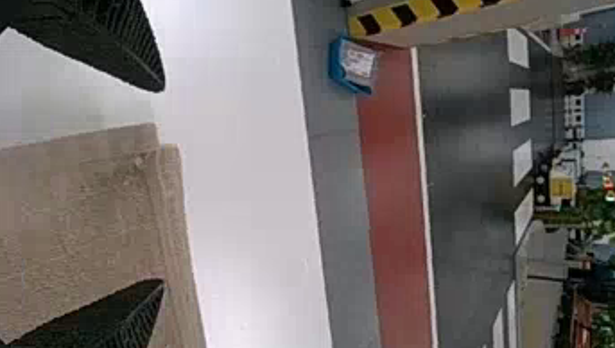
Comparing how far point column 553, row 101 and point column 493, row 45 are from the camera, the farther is point column 553, row 101.
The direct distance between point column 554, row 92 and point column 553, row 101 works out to 45 cm.
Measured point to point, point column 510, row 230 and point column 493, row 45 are 261 cm apart.
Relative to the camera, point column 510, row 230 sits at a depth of 557 cm.
